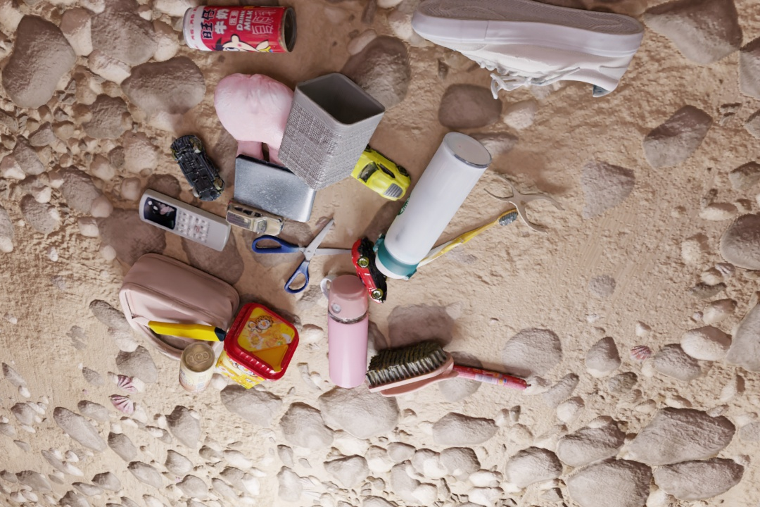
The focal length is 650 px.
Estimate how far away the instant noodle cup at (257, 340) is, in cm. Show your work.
Endpoints: (277, 313), (238, 383)
Physical size: about 13.7 cm
Size in the image = sqrt((277 - 238)^2 + (383 - 313)^2) = 80 px
Distance from the camera = focal length * physical size / size in the image = 650 * 13.7 / 80 = 111.3 cm
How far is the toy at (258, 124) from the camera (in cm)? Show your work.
Endpoints: (254, 74), (255, 158)
Physical size: about 11.4 cm
Size in the image = sqrt((255 - 254)^2 + (158 - 74)^2) = 84 px
Distance from the camera = focal length * physical size / size in the image = 650 * 11.4 / 84 = 88.2 cm
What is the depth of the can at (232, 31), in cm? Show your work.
Endpoints: (182, 27), (296, 30)
Physical size: about 14.1 cm
Size in the image = sqrt((296 - 182)^2 + (30 - 27)^2) = 114 px
Distance from the camera = focal length * physical size / size in the image = 650 * 14.1 / 114 = 80.4 cm
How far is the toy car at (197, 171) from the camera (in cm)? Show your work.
Endpoints: (181, 136), (215, 199)
Physical size: about 10.6 cm
Size in the image = sqrt((215 - 181)^2 + (199 - 136)^2) = 72 px
Distance from the camera = focal length * physical size / size in the image = 650 * 10.6 / 72 = 95.7 cm
